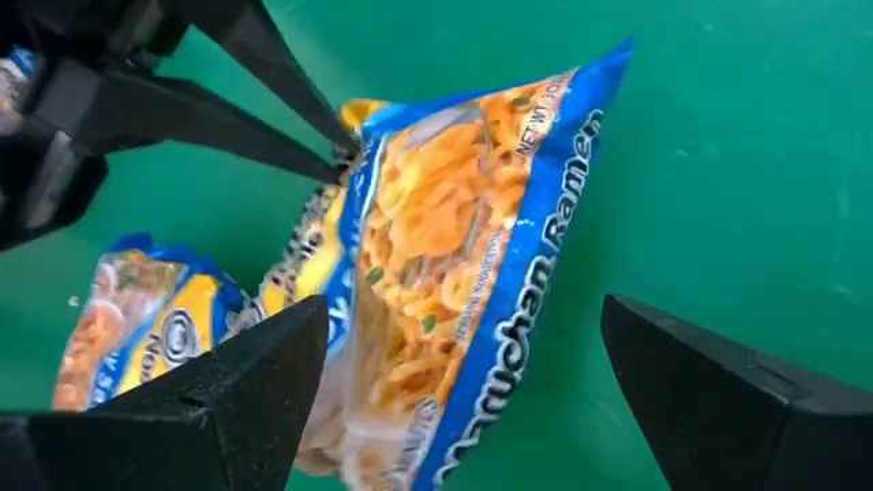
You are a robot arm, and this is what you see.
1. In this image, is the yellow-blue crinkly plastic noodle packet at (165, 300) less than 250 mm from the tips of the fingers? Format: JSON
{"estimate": true}
